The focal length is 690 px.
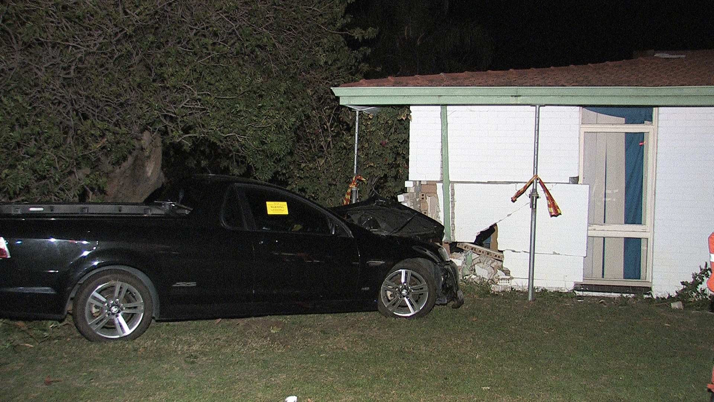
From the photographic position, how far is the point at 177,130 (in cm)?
922

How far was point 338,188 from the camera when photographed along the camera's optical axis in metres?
11.2

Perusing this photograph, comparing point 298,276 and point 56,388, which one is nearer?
point 56,388

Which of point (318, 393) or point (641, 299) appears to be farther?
point (641, 299)

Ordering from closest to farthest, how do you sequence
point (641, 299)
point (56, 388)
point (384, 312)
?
1. point (56, 388)
2. point (384, 312)
3. point (641, 299)

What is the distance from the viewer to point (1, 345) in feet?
21.3

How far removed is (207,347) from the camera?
21.7ft

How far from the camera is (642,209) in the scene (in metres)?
9.54

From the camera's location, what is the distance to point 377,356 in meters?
6.43

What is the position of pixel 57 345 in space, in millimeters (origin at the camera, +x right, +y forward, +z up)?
(-2831, 6508, -1369)

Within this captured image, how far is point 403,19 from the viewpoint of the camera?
21859 mm

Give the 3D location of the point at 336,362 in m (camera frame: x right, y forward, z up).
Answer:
(-0.19, 6.24, -1.46)

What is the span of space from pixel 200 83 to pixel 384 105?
8.48 ft

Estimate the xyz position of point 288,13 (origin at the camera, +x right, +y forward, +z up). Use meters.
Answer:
(-1.06, 10.54, 2.87)

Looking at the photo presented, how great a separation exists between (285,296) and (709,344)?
4522 mm

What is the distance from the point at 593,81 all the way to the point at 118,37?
6.28m

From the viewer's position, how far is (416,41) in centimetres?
2222

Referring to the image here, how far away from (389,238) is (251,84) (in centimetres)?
308

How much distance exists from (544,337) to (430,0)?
16.7 metres

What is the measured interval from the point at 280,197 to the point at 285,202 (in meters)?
0.08

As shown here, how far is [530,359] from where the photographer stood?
6.49 m

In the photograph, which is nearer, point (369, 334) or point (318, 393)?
point (318, 393)

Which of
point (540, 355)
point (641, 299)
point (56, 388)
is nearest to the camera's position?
point (56, 388)
